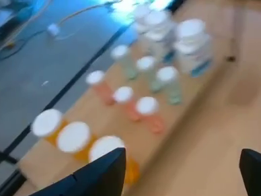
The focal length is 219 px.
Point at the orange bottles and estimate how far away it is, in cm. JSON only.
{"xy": [74, 137], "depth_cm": 28.2}
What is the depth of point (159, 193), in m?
0.332
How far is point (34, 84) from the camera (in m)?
1.988
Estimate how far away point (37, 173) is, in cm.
35.2
